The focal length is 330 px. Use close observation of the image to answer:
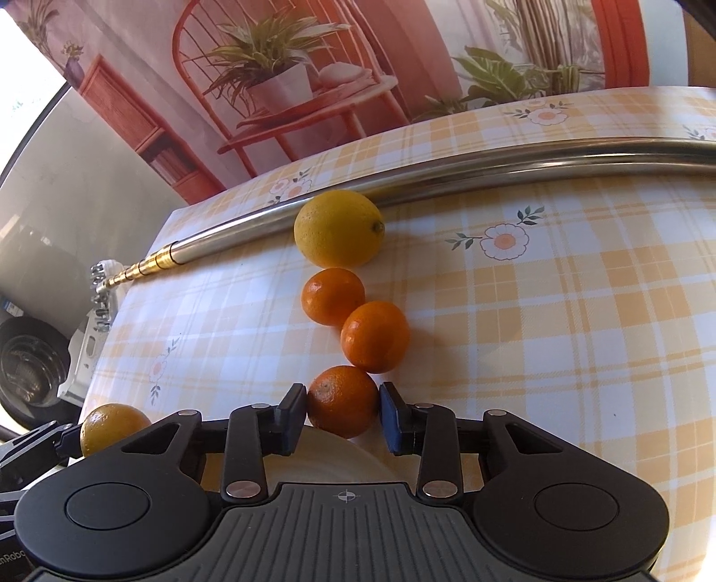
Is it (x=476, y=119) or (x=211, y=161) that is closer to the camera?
(x=476, y=119)

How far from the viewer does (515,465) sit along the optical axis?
0.199 feet

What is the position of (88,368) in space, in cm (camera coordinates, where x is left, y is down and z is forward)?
(85.5, 18.5, 88.2)

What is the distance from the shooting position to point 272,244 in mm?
301

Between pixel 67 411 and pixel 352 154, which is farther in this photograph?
pixel 67 411

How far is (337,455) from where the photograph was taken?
0.125 metres

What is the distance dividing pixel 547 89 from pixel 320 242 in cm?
54.2

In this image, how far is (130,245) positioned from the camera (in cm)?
112.5

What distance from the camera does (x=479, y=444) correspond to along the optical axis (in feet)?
0.272

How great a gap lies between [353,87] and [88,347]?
113.9 cm

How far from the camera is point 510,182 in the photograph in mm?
195

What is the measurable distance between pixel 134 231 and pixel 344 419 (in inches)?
52.07

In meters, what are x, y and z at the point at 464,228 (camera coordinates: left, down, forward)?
(-0.080, -0.055, 0.206)

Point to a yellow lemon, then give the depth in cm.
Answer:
(339,228), 20.0 cm

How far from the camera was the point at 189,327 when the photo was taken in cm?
30.1

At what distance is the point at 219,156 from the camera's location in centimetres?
74.5

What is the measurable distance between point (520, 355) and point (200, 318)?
0.881 ft

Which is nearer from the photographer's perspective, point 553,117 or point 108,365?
point 553,117
